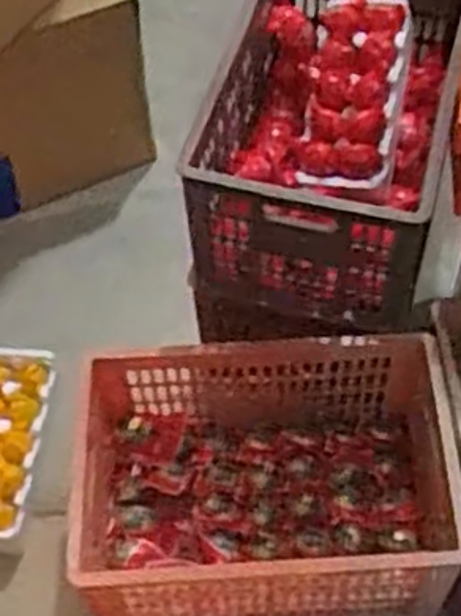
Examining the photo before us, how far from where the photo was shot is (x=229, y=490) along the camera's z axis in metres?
1.41

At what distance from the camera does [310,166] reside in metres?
1.36

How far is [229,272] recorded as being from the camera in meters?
1.31

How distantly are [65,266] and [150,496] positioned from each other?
566mm

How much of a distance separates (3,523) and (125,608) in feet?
0.83

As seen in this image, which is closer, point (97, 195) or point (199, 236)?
point (199, 236)

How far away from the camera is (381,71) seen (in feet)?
4.33

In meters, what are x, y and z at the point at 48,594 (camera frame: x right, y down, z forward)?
(-0.261, 0.411, 1.436)

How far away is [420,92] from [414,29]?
9.4 cm

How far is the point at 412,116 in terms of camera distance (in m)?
1.38

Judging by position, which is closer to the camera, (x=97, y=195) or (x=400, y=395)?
(x=400, y=395)

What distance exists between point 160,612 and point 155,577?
13.4 centimetres

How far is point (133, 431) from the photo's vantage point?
1421mm

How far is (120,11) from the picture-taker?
5.069 ft

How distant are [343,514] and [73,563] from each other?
39.8 cm

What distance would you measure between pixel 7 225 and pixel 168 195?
12.12 inches

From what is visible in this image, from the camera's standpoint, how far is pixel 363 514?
137.0 cm

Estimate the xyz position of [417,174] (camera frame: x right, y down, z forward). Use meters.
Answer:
(0.268, -0.191, 1.373)

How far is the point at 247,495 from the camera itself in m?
1.40

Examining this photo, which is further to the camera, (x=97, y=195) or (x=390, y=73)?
(x=97, y=195)

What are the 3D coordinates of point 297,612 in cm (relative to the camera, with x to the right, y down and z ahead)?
(8.8, 39.1, 127.6)
